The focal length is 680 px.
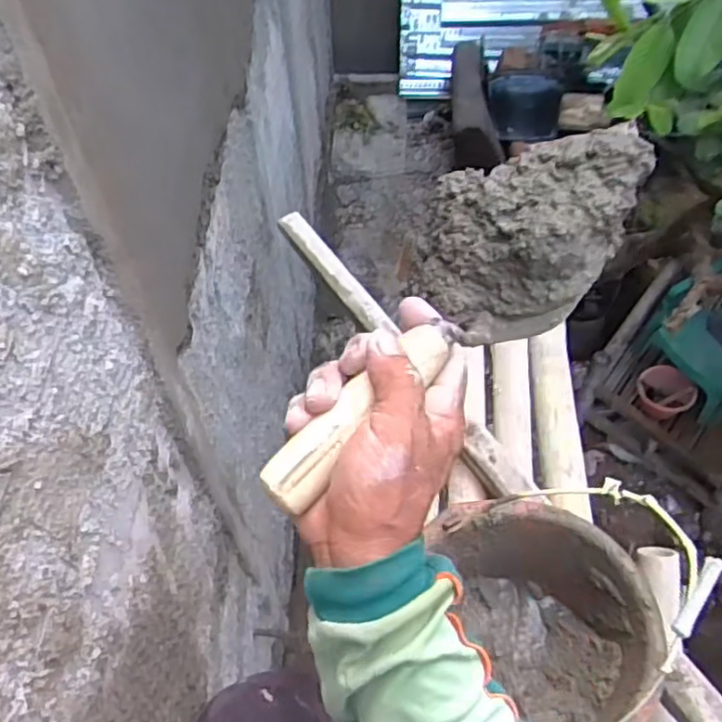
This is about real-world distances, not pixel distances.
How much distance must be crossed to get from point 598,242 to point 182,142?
125.0 centimetres

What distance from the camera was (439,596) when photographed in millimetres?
337

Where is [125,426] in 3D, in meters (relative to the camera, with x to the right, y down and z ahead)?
(-0.406, 0.113, 1.179)

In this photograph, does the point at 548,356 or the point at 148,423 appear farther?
the point at 148,423

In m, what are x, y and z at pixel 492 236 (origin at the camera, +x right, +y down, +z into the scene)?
(0.076, -0.072, 0.397)

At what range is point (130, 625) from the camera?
1206 mm

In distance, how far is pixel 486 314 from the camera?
41.3cm

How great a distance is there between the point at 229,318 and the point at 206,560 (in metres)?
0.670

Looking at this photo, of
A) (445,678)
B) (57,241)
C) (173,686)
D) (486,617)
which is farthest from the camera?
(173,686)

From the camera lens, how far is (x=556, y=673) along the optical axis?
0.783m

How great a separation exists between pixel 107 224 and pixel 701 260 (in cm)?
165.0

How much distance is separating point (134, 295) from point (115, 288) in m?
0.068

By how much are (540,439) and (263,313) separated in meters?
1.588

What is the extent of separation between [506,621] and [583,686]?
0.122 m

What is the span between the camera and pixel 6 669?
815 millimetres

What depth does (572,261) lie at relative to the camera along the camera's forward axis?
379 millimetres

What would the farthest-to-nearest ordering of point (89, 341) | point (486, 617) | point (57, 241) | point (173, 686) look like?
point (173, 686), point (89, 341), point (57, 241), point (486, 617)

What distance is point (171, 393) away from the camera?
1.399 meters

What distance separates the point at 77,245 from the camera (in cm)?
99.3

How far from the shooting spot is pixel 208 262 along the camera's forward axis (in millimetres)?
1711

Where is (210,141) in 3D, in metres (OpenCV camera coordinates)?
(-0.371, -0.540, 1.683)

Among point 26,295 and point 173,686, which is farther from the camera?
point 173,686

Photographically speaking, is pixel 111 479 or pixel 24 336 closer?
pixel 24 336
